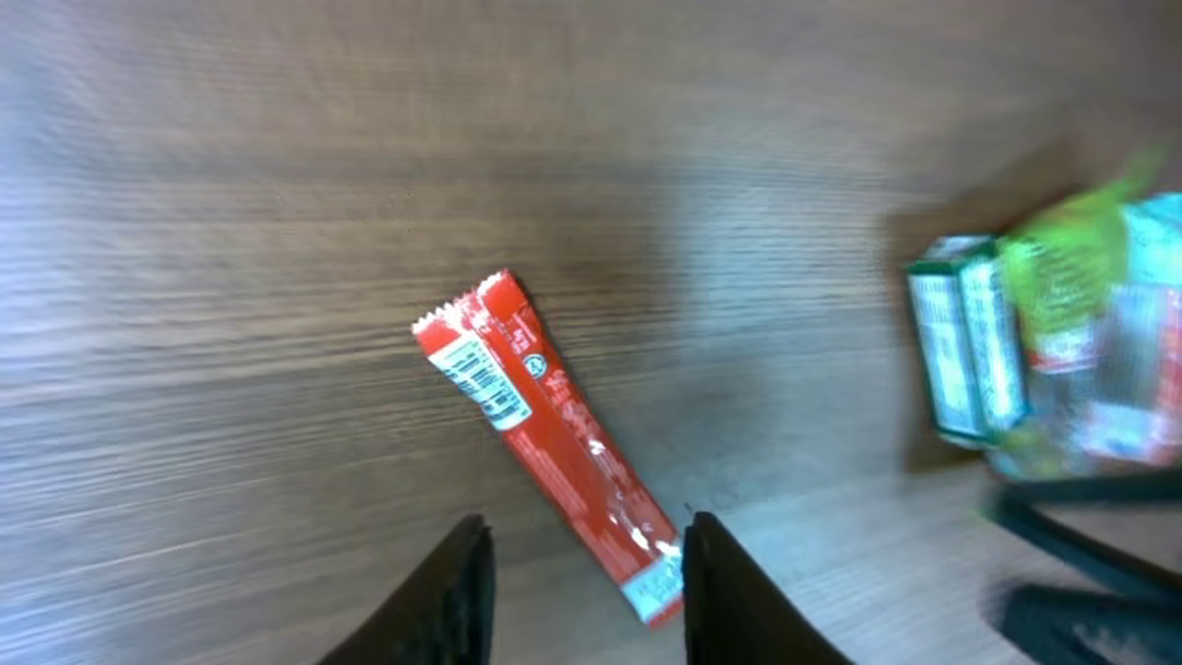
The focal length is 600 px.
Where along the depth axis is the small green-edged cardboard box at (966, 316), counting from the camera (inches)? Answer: 10.2
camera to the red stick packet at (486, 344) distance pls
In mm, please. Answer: 185
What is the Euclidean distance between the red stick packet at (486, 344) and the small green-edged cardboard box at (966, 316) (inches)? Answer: 8.3
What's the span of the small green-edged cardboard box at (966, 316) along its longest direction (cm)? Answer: 9.9
